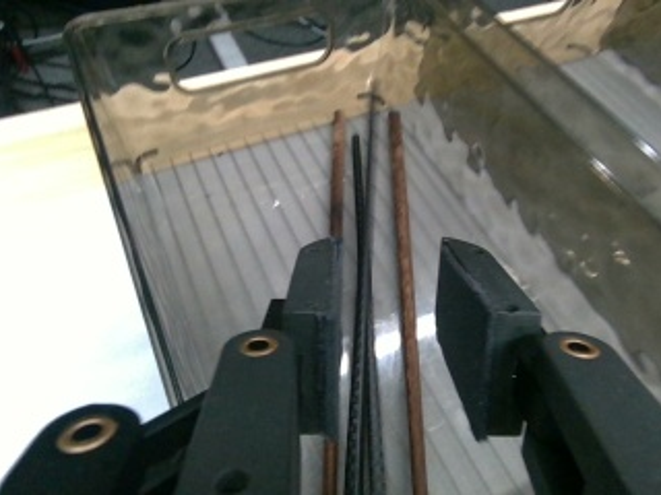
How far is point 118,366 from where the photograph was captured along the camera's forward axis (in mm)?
184

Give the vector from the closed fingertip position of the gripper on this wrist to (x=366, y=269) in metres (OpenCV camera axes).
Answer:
(0.002, 0.003, 0.095)

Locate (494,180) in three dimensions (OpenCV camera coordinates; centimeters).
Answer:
(7.7, -3.1, 20.5)

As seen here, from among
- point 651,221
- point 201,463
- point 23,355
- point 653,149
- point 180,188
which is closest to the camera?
point 201,463

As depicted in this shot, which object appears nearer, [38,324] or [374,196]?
[38,324]

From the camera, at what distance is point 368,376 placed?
18.2cm

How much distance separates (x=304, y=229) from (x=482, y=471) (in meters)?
0.129

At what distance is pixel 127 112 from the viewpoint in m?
0.221

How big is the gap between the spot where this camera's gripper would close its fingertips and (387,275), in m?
0.098

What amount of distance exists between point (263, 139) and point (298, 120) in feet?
0.077

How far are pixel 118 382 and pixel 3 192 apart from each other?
0.126 m

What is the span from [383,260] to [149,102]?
5.43 inches

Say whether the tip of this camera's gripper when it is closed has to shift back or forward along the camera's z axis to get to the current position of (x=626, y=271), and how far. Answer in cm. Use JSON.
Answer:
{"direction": "forward", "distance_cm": 4.2}

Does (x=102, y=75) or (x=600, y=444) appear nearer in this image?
(x=600, y=444)

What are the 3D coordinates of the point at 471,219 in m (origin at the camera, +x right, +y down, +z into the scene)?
(0.073, -0.014, 0.229)

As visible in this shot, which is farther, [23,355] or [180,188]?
[180,188]

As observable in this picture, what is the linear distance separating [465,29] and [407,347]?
157mm

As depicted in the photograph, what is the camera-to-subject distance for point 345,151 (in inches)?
9.90

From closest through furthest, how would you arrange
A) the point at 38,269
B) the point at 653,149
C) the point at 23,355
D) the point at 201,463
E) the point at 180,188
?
the point at 201,463, the point at 23,355, the point at 38,269, the point at 180,188, the point at 653,149

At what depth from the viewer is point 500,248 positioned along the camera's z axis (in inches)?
8.56

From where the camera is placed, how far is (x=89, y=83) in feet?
0.585

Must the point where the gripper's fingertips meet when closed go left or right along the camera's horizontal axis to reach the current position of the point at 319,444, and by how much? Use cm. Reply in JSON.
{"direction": "left", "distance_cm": 1.9}

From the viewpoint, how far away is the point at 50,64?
50.97 inches

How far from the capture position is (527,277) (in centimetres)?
20.7

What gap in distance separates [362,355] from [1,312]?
0.506ft

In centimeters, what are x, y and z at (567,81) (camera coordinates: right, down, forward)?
(9.6, -6.7, 17.6)

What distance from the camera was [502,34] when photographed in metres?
0.198
